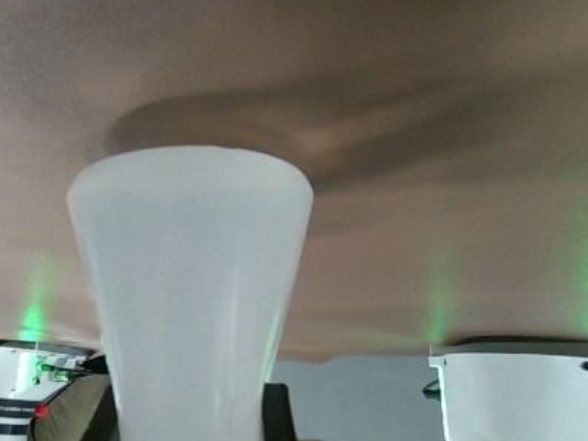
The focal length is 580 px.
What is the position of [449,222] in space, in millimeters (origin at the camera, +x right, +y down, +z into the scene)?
(53, 1, 204)

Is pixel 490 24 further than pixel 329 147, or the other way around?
pixel 329 147

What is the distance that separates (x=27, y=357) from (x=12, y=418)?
0.12 meters

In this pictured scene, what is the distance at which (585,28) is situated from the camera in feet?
0.32

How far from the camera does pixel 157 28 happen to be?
10.2 centimetres

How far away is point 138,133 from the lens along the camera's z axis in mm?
146

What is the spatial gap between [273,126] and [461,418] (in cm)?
47.8

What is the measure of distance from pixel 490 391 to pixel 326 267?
0.30 metres

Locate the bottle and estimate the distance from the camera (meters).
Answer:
(191, 318), 0.132 meters

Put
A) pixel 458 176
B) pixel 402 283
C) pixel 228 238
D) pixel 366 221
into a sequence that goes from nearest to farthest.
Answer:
pixel 228 238 < pixel 458 176 < pixel 366 221 < pixel 402 283

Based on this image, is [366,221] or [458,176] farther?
[366,221]

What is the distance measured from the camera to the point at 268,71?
0.377 feet

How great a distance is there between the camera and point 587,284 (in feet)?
0.95

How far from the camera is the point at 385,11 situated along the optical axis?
3.75 inches

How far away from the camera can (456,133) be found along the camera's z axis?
0.14m

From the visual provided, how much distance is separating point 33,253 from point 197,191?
0.686 feet

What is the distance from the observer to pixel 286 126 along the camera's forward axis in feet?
0.45

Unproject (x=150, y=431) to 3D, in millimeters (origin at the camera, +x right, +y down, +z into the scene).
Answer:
(-33, 48, 129)
